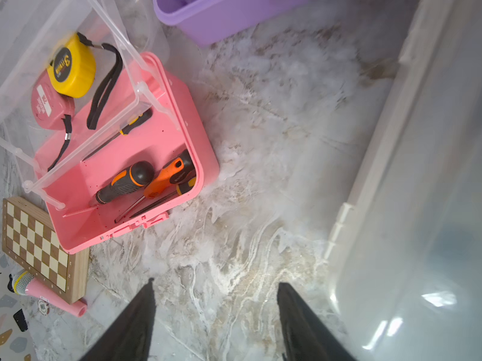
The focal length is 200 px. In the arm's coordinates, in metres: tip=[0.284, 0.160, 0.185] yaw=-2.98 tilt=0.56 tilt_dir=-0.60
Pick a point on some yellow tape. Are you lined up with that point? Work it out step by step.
Yellow tape: pixel (70, 67)
Spot straight below the gripper: (275, 212)
Offset right in the picture: about -0.198 m
Offset up in the picture: about 0.150 m
Picture right, in the arm's axes = (cos(yaw), sin(yaw)) = (cos(-2.98), sin(-2.98)) = (-0.987, -0.161)
Picture up, in the arm's axes = (-sin(yaw), cos(yaw)) = (0.161, -0.987)
Move = offset right * picture right + offset up * picture up = -0.198 * (-0.987, -0.161) + 0.150 * (0.161, -0.987) = (0.220, -0.116) m
Goal = tip + move = (0.284, 0.160) + (0.220, -0.116) = (0.504, 0.044) m
Length of the move = sqrt(0.220^2 + (-0.116)^2) = 0.249 m
Lined up (within 0.02 m)? 0.249 >= 0.02, so no
